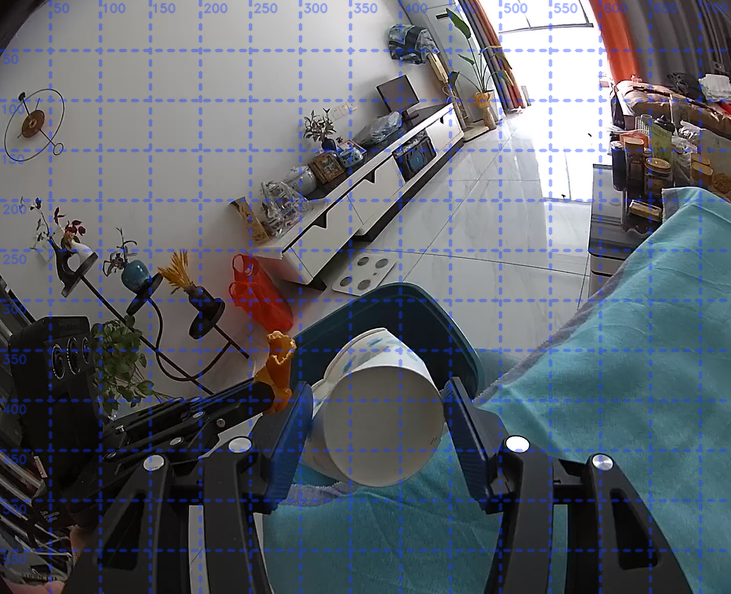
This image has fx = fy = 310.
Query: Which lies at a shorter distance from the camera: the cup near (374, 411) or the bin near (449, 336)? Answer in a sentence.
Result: Depth-wise, of the cup near (374, 411) and the bin near (449, 336), the nearer is the cup.
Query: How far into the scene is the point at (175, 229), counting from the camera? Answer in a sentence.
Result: The depth of the point at (175, 229) is 1.36 m.
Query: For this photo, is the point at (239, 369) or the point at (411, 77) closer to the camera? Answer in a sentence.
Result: Of the two, the point at (239, 369) and the point at (411, 77), the one nearest the camera is the point at (239, 369).
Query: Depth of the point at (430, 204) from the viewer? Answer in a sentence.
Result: The point at (430, 204) has a depth from the camera of 1.80 m.
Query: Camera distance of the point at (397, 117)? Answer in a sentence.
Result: The z-distance from the camera to the point at (397, 117) is 2.01 m.
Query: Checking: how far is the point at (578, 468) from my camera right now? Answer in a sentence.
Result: Along the camera's viewing axis, the point at (578, 468) is 0.06 m out.
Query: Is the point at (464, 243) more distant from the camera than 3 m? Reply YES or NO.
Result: NO
